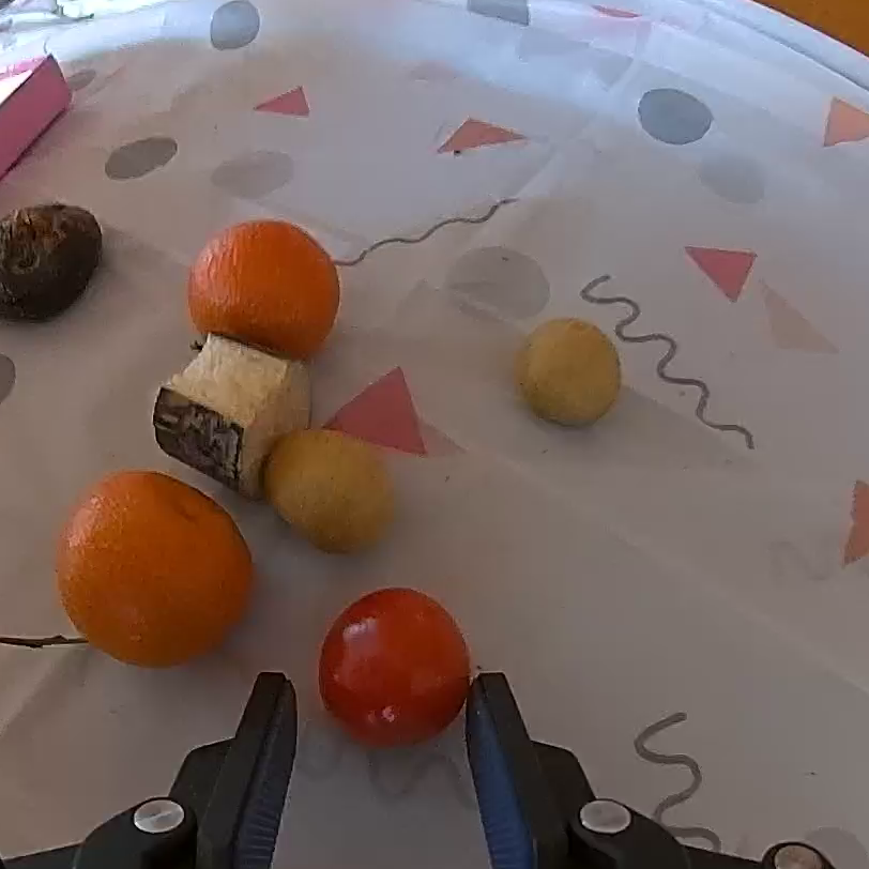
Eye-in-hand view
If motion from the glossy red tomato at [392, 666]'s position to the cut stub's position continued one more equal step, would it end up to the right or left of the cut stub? left
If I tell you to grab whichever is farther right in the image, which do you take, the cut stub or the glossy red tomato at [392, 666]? the glossy red tomato
